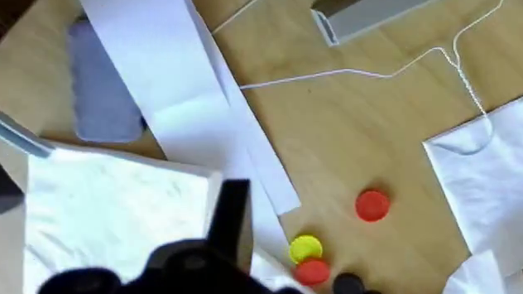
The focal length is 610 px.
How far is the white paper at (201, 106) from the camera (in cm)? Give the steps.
Actual span: about 8.6 cm
Edges: (152, 133), (238, 86)
Apparent span = sqrt((238 - 152)^2 + (133 - 86)^2) = 98 px
Depth = focal length * actual span / apparent span = 610 * 8.6 / 98 = 53.5 cm
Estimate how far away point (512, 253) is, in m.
0.58
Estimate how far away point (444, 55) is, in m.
0.53
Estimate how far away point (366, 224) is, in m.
0.57
